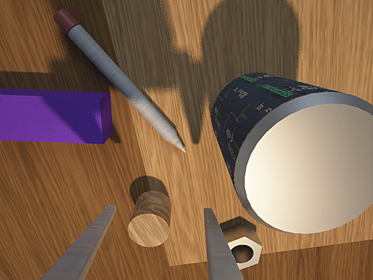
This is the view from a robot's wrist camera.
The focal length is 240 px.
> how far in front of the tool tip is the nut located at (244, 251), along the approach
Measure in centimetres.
About 5.5 centimetres along the axis.
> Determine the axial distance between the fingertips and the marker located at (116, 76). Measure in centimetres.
The marker located at (116, 76): 4.6 centimetres.
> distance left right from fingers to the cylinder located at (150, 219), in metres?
It's 0.012 metres left.
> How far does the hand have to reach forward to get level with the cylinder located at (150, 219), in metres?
0.024 metres.
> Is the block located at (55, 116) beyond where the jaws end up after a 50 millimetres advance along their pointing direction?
no
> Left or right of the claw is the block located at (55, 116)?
Left, I think.
